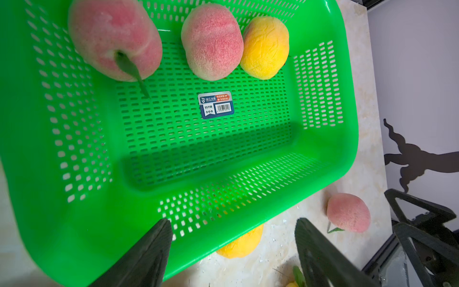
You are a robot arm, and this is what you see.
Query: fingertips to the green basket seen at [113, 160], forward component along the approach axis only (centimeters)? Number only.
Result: 8.2
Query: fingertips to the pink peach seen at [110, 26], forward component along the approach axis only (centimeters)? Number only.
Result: 8.5
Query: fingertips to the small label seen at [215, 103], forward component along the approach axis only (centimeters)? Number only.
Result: 17.2
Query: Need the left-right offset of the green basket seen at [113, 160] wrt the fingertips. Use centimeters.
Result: left: 12.6
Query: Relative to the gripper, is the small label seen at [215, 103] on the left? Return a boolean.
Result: true
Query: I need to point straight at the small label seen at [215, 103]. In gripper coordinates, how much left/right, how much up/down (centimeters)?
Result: left: 2.2, then up: 2.5
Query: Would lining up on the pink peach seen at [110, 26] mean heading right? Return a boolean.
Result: false
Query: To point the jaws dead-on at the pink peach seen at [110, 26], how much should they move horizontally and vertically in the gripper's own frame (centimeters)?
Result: left: 9.3, then up: 10.5
